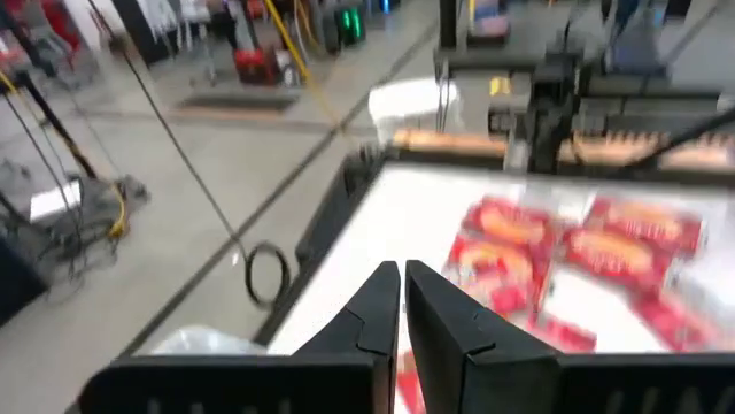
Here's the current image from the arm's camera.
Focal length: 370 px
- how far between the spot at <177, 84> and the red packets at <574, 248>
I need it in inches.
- Approx. 214.3 in.
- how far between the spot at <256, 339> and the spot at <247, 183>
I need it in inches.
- Approx. 90.2 in.
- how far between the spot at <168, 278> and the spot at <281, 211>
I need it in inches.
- Approx. 29.8 in.
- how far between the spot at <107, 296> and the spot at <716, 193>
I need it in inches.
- Approx. 98.7 in.
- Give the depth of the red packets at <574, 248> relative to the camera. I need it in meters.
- Approx. 0.618 m.
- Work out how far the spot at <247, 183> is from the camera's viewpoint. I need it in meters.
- Approx. 2.707 m.
